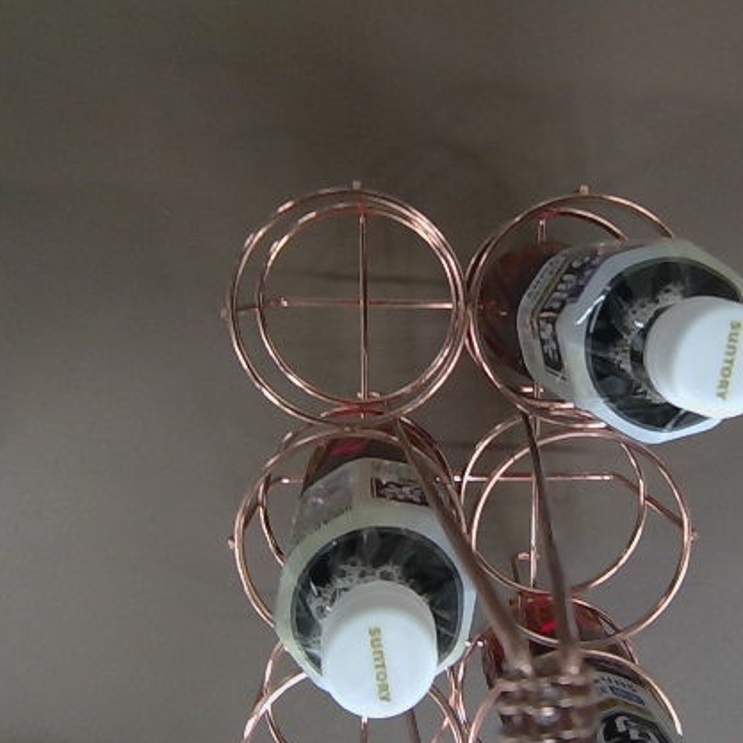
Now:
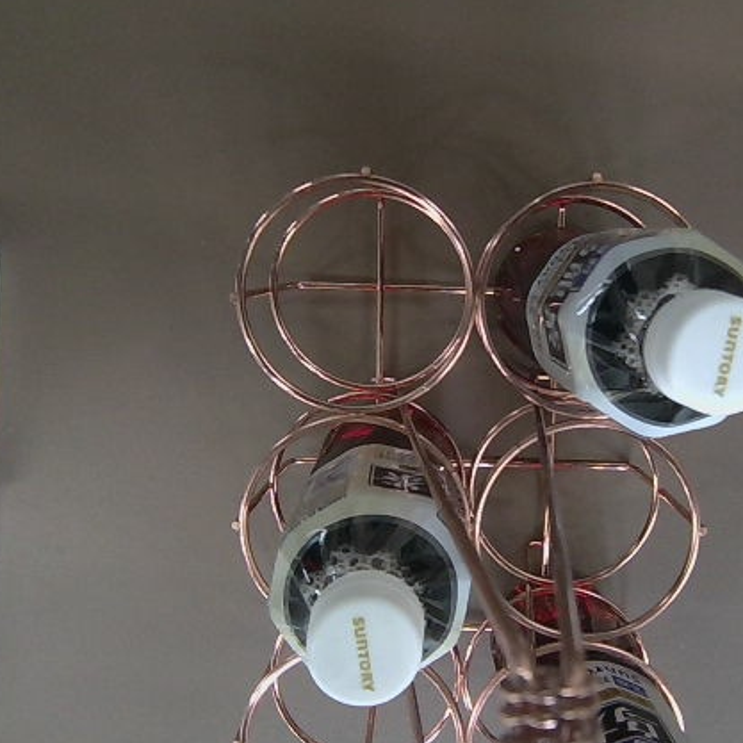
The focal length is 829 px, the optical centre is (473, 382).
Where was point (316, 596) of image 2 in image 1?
moved
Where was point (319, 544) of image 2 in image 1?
moved
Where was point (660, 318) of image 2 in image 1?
moved
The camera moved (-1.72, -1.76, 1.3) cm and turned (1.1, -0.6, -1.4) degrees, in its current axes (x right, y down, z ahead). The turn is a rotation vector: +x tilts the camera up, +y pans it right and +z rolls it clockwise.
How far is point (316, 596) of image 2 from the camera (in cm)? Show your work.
Same point in image 1: it moved, so can't triangulate
Depth ≈ 23.6 cm
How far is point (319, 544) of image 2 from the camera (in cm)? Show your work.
Same point in image 1: it moved, so can't triangulate
Depth ≈ 25.3 cm
